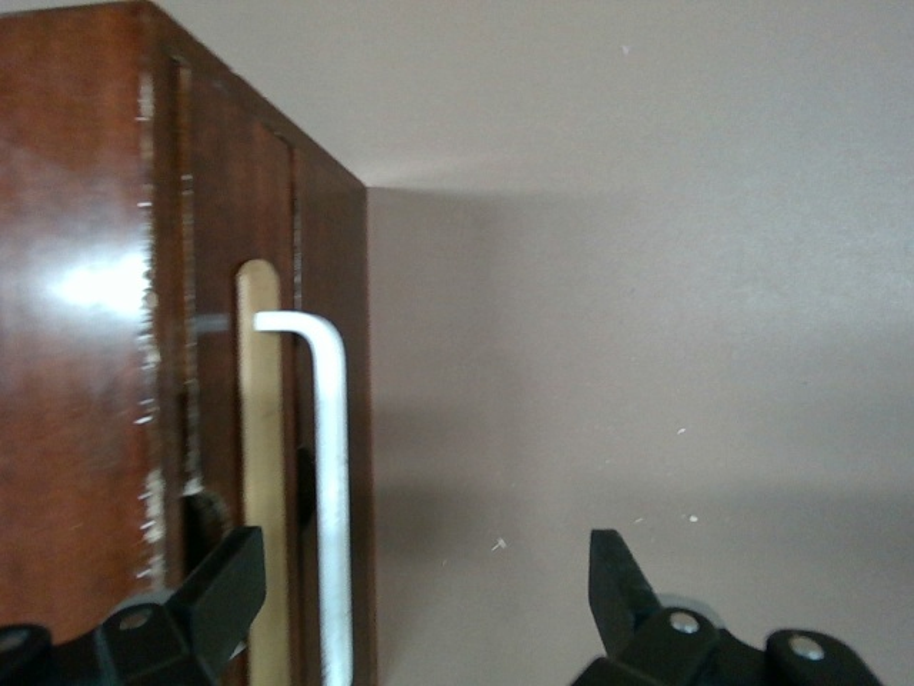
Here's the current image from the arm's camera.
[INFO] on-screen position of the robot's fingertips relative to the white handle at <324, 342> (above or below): below
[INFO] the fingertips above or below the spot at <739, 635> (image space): above
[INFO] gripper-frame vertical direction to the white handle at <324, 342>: up
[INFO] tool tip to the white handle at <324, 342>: 9.2 centimeters
